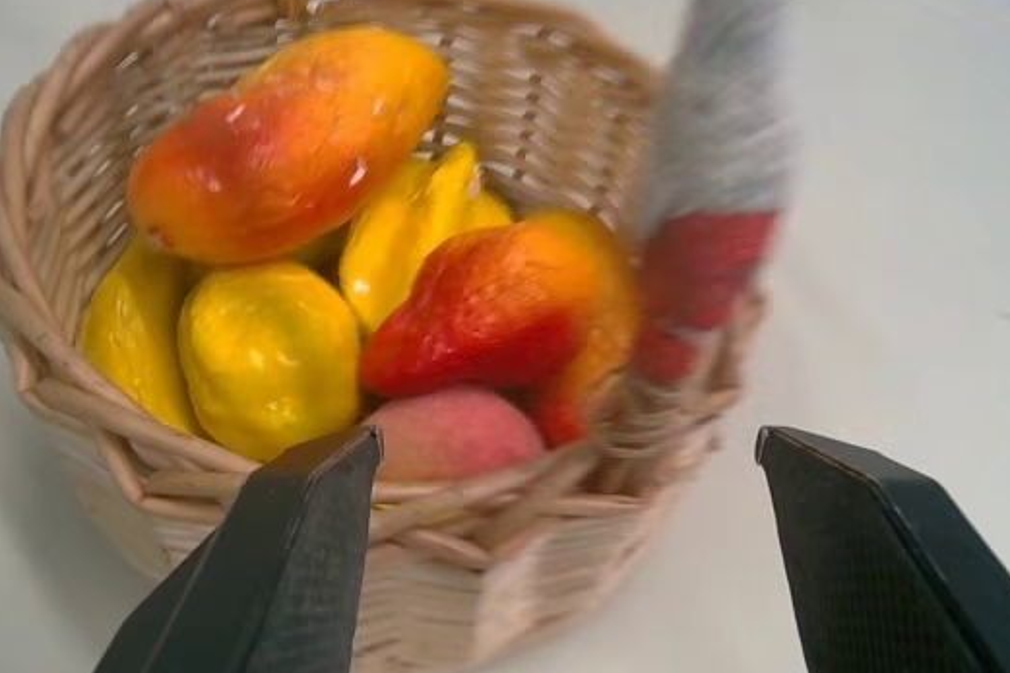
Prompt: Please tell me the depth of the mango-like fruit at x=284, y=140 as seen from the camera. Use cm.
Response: Its depth is about 20 centimetres.

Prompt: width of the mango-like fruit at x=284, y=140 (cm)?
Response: 5 centimetres

